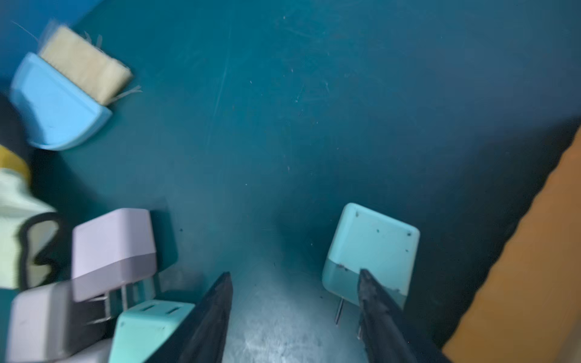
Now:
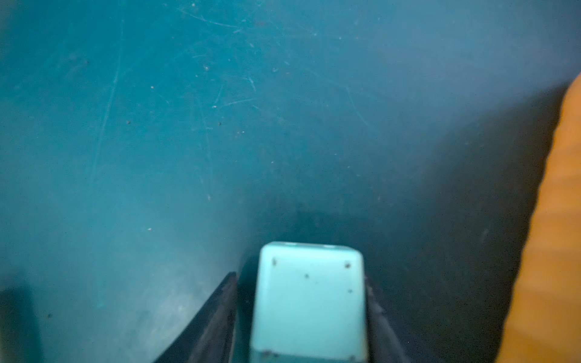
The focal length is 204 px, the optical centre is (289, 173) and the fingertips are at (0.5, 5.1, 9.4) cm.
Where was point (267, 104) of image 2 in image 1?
[337, 103]
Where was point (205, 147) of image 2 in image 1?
[287, 131]
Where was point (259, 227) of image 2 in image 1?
[323, 194]
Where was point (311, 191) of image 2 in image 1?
[366, 174]
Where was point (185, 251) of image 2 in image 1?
[269, 202]
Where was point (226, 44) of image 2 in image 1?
[308, 52]
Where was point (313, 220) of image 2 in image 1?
[365, 196]
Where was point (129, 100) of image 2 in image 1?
[234, 90]
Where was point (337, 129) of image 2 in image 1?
[392, 129]
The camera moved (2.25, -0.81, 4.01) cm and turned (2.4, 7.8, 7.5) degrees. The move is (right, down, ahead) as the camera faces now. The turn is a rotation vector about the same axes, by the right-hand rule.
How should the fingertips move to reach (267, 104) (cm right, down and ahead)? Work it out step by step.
Same point in image 1: (337, 103)
Lens distortion: small
Without the rotation = (337, 103) rotated by (-2.4, -7.8, -7.5) degrees = (299, 110)
Shift in x = 299 − 267 = 32 px
Pixels from centre = 299 − 289 = 10 px
Depth = (focal length × move right − pixels from centre × move ahead) / shift = (204 × 2.25 − 10 × 4.01) / 32 = (459 − 40.1) / 32 = 418.9 / 32 = 13.1 cm
Right of the camera ≈ -1.4 cm
Down from the camera ≈ -4.1 cm
From the fingertips = (right, down, depth) − fingertips = (-1.4, -4.1, 13.1) − (0.5, 5.1, 9.4) = (-1.9, -9.2, 3.7) cm
If I closed now, would that point be between the fingertips? no
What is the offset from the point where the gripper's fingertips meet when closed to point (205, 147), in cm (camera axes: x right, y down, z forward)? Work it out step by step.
Same point in image 1: (287, 131)
Lens distortion: small
Without the rotation = (287, 131) rotated by (-2.4, -7.8, -7.5) degrees = (254, 142)
Shift in x = 254 − 205 = 49 px
Pixels from centre = 254 − 289 = -35 px
Depth = (focal length × move right − pixels from centre × move ahead) / shift = (204 × 2.25 − (-35) × 4.01) / 49 = (459 − (-140.35)) / 49 = 599.35 / 49 = 12.2 cm
Right of the camera ≈ -5.0 cm
Down from the camera ≈ -1.4 cm
From the fingertips = (right, down, depth) − fingertips = (-5.0, -1.4, 12.2) − (0.5, 5.1, 9.4) = (-5.5, -6.5, 2.8) cm
If I closed now, would that point be between the fingertips? no
